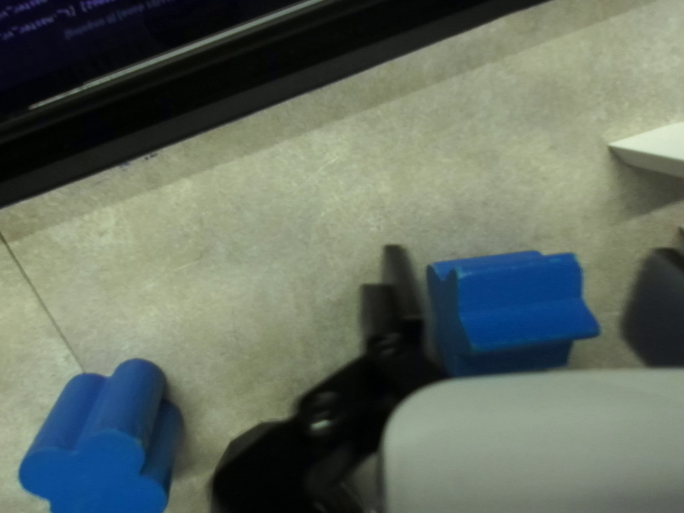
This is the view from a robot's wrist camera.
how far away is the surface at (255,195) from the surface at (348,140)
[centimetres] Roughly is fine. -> 4 cm
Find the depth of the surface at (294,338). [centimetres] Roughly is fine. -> 19 cm
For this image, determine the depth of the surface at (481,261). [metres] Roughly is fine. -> 0.17 m
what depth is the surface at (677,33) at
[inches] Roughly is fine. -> 7 in
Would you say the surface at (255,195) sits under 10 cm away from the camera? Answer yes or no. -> no
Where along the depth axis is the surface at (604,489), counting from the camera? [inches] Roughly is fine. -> 3 in
